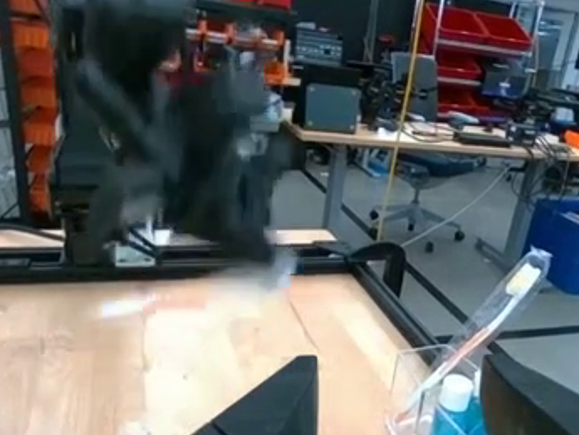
> Should the gripper move right or left so that it ends up farther from the holder at [438, 434]?
(1) left
(2) right
1
> is the white cap at [457, 388] within 50 cm of the gripper fingertips, measured straight-line?
(1) Yes
(2) No
1
> If the gripper has to reach the holder at [438, 434], which way should it move vertically in the image, up or down?
(1) up
(2) down
2
